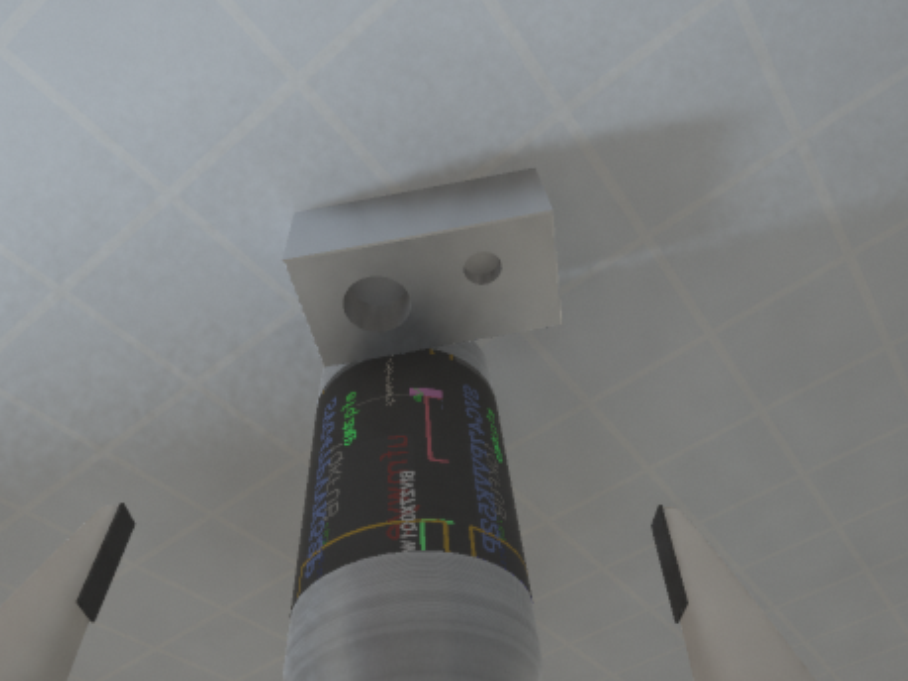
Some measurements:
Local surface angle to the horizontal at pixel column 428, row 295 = 0°
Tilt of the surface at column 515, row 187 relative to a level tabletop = 90°
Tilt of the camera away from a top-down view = 38°
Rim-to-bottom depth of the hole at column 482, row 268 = 0.005 m
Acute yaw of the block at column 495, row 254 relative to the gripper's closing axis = 10°
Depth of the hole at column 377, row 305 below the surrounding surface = 0.013 m
